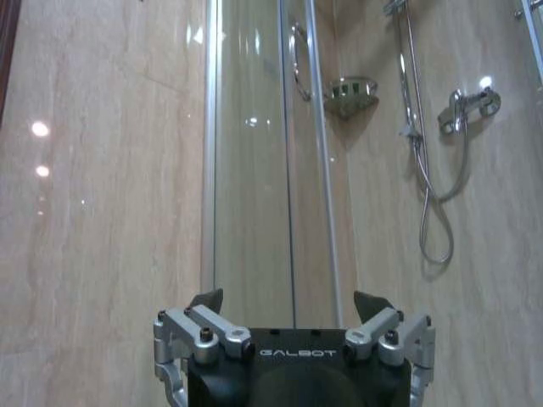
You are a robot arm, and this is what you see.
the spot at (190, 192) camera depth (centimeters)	87
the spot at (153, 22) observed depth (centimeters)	90
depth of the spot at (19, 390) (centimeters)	56
